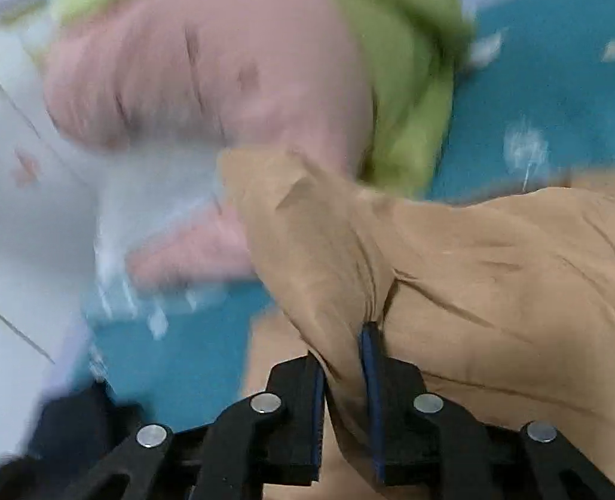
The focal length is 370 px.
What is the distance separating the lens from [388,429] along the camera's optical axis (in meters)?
0.070

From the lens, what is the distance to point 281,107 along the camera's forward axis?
0.322 meters

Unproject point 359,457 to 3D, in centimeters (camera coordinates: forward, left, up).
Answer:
(12.6, -1.9, -8.0)

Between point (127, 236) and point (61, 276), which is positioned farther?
point (61, 276)

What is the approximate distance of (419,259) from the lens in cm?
16.4

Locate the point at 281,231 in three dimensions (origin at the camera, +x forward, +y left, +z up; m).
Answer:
(0.139, 0.010, 0.007)

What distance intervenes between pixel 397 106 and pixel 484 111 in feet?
0.351

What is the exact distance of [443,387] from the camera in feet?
0.419

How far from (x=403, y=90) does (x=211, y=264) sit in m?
0.318

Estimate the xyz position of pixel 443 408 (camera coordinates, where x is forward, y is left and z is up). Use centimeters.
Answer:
(7.1, -2.9, -3.5)

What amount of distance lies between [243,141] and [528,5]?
0.611 m

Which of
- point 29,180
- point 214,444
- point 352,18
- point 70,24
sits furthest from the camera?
point 29,180

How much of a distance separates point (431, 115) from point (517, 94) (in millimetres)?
110

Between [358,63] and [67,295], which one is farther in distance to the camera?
[67,295]

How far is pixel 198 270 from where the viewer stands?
486 millimetres

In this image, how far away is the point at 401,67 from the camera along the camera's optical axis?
1.231 feet

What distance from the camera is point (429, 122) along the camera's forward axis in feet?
1.287

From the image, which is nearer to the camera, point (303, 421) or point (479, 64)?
point (303, 421)

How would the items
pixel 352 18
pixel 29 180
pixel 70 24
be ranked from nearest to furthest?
pixel 352 18, pixel 70 24, pixel 29 180

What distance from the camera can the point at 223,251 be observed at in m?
0.445

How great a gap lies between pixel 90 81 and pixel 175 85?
17.1cm

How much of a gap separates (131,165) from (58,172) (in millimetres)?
480

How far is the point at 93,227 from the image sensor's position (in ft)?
2.733
